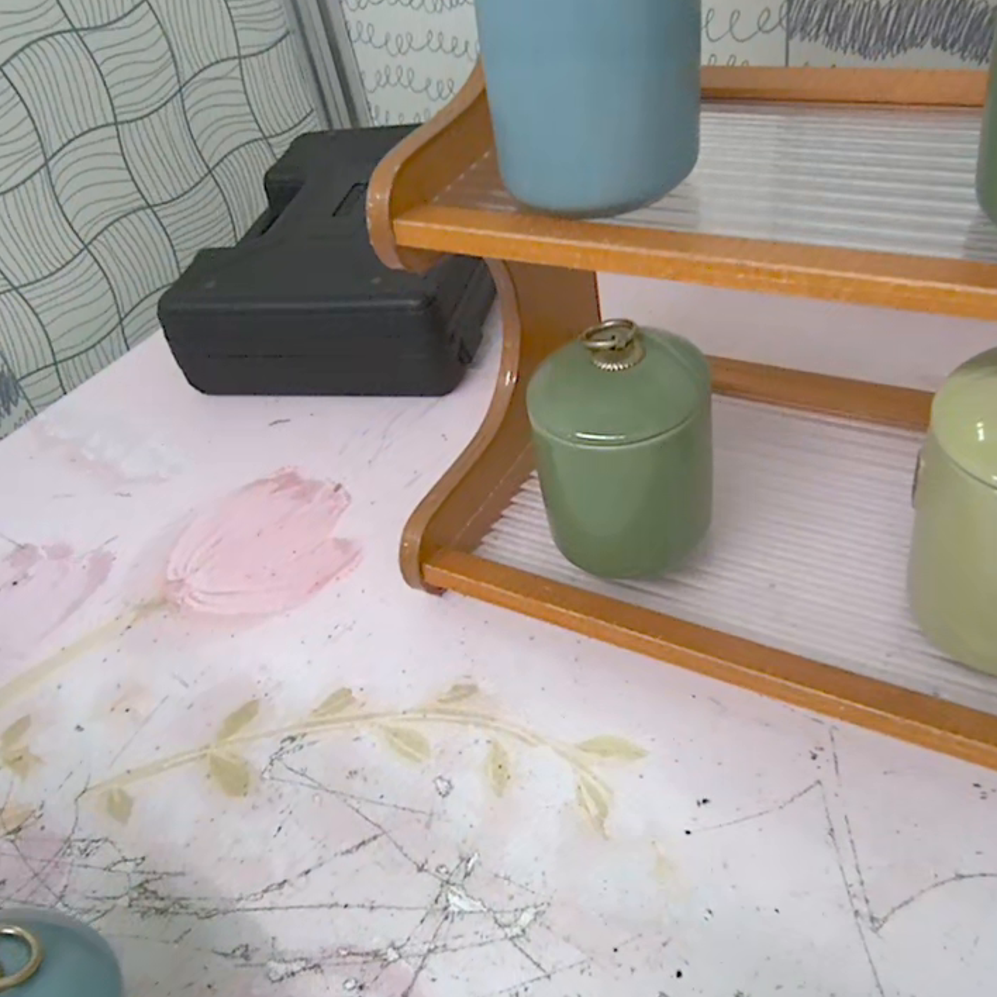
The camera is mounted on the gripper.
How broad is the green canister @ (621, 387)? From the image, the width of the green canister @ (621, 387) is estimated at 7.0 cm.
